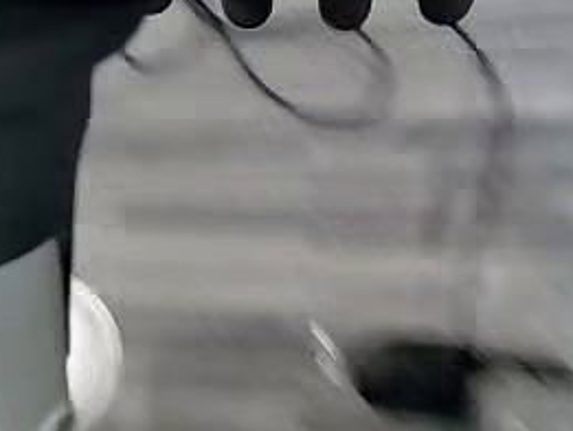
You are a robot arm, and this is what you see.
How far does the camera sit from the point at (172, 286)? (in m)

~0.703 m

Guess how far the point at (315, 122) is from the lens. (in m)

~0.691 m

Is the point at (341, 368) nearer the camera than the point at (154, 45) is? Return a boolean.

True

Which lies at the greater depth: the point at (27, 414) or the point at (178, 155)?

The point at (178, 155)

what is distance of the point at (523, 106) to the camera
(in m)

~0.640 m

